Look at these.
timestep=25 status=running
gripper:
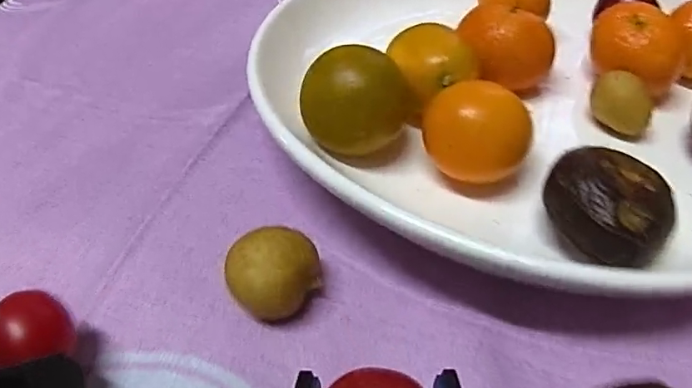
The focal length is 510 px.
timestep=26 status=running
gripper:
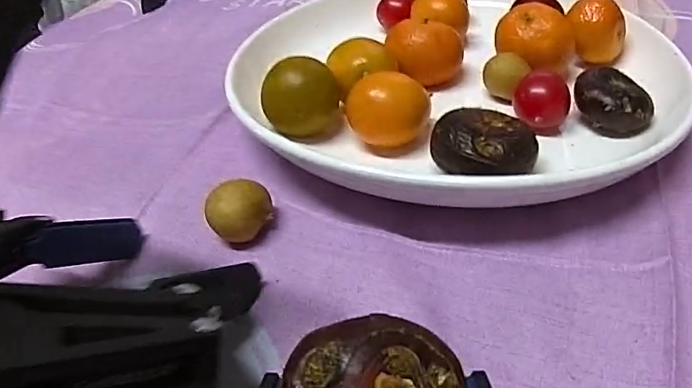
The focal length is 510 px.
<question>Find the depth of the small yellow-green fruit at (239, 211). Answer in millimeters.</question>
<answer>199 mm.</answer>
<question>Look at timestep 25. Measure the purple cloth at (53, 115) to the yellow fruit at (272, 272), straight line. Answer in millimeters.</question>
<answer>196 mm.</answer>
